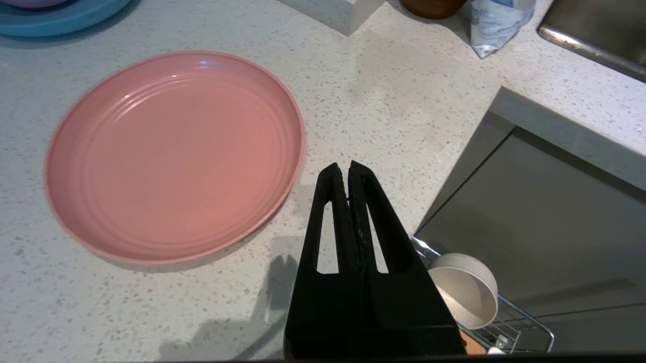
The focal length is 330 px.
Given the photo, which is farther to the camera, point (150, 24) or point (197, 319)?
point (150, 24)

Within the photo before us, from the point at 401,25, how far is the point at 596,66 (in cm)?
21.5

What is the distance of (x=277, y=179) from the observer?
0.278 metres

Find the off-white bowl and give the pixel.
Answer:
(466, 294)

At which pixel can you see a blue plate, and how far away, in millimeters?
(55, 15), 347 millimeters

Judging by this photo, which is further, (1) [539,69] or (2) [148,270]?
(1) [539,69]

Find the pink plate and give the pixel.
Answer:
(172, 157)

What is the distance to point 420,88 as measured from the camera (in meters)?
0.337

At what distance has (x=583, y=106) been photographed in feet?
1.083

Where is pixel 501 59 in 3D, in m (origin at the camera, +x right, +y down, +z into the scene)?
(0.195, -0.138, 0.357)

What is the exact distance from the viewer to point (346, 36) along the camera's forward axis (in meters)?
0.369

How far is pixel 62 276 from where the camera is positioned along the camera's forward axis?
24.9 centimetres

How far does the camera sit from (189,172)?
285 millimetres

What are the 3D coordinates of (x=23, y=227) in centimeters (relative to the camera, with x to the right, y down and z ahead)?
(-24.5, 3.4, 26.7)

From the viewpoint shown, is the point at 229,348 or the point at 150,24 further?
the point at 150,24

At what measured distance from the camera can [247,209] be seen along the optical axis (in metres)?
0.270

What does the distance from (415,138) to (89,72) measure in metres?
0.343

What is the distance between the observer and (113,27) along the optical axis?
1.223 feet

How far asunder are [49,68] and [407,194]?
390 millimetres

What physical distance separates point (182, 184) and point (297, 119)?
113 mm
